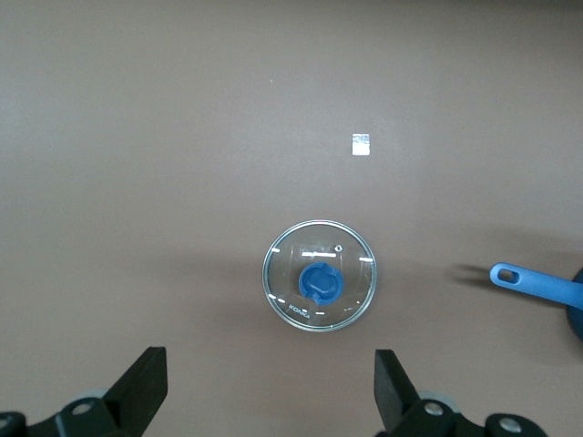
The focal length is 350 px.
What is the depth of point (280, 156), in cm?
52.6
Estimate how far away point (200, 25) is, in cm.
51.1
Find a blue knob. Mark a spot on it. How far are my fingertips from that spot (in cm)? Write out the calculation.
Where the fingertips would meet: pixel (272, 355), depth ≈ 16.4 cm
Blue knob: pixel (319, 283), depth ≈ 49.1 cm
Ahead = object depth − fingertip depth = 49.1 − 16.4 = 32.7 cm
Right of the fingertips ≈ 4.5 cm
Down from the fingertips ≈ 2.3 cm
Total distance = √(ahead² + right² + down²) = √(32.7² + 4.5² + 2.3²) = 33.1 cm
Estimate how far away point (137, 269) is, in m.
0.55
